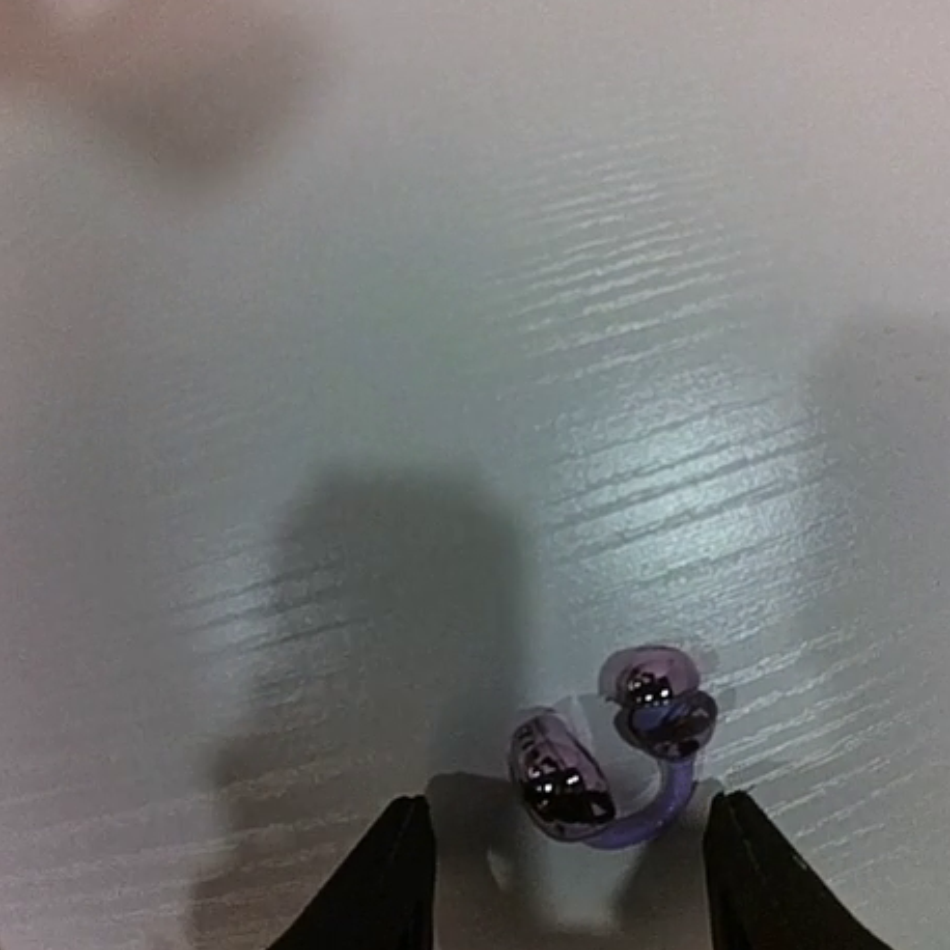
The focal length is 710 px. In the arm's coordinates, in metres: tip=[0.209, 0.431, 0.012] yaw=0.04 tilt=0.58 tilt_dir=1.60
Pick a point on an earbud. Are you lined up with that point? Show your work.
Earbud: pixel (666, 716)
Where the gripper would land: (569, 829)
Gap right in the picture ≈ 0.014 m
Gap up in the picture ≈ 0.016 m
Picture right, in the arm's axes = (cos(yaw), sin(yaw)) = (cos(0.04), sin(0.04)) = (0.999, 0.040)
Picture up, in the arm's axes = (-sin(yaw), cos(yaw)) = (-0.040, 0.999)
Move = gap right × picture right + gap up × picture up = 0.014 × (0.999, 0.040) + 0.016 × (-0.040, 0.999) = (0.013, 0.017) m
New position = tip + move = (0.209, 0.431) + (0.013, 0.017) = (0.222, 0.448) m
Length of the move = √(0.013² + 0.017²) = 0.021 m
Lined up (within 0.02 m)? 0.021 ≥ 0.02, so no
